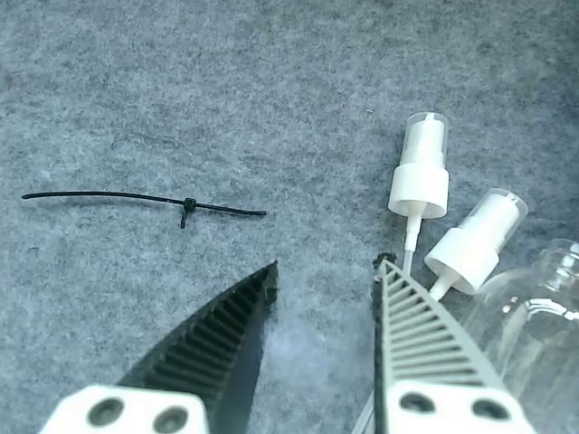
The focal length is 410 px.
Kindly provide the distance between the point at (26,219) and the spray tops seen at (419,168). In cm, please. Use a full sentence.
Measured point to point, the point at (26,219) and the spray tops seen at (419,168) are 17.5 centimeters apart.

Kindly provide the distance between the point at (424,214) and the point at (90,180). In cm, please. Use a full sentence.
Measured point to point, the point at (424,214) and the point at (90,180) are 15.0 centimeters apart.

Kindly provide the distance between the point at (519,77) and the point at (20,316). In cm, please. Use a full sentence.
Measured point to point, the point at (519,77) and the point at (20,316) are 24.8 centimeters apart.

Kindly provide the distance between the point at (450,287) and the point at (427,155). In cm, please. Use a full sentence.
Measured point to point, the point at (450,287) and the point at (427,155) are 5.3 centimeters apart.

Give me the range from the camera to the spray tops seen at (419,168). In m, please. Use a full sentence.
Along the camera's viewing axis, the spray tops seen at (419,168) is 0.163 meters out.

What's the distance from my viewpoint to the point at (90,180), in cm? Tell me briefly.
The point at (90,180) sits 19.0 centimeters from the camera.

